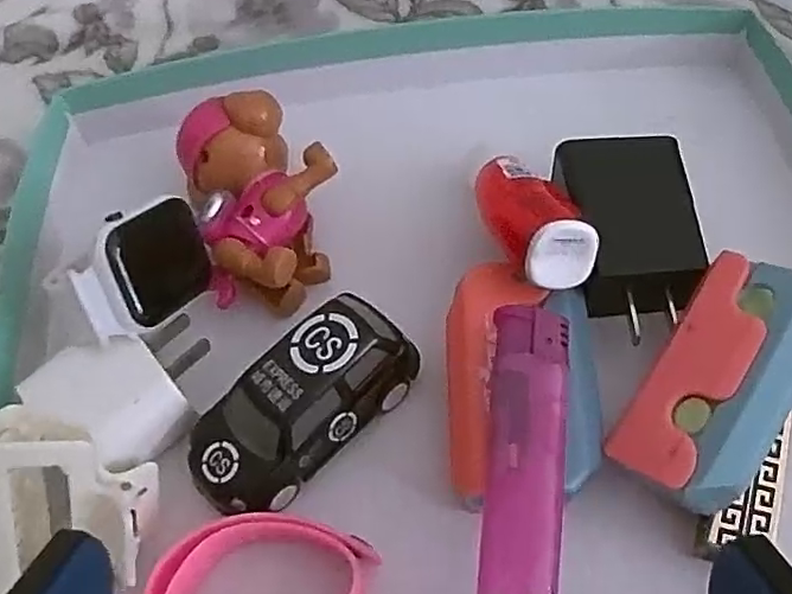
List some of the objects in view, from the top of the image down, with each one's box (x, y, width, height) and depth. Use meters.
- pink toy doll: [175, 90, 163, 227]; 0.229 m
- black power adapter: [553, 135, 155, 209]; 0.213 m
- red small bottle: [473, 155, 126, 135]; 0.188 m
- white smartwatch: [68, 197, 144, 144]; 0.201 m
- black toy car: [189, 293, 232, 222]; 0.191 m
- white power adapter: [17, 336, 175, 132]; 0.194 m

